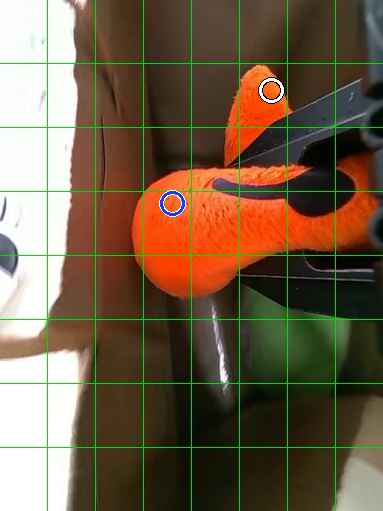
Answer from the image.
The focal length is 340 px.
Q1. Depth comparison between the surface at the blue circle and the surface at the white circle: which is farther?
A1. The surface at the white circle

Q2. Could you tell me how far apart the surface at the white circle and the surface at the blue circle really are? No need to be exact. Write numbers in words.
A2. Six centimetres

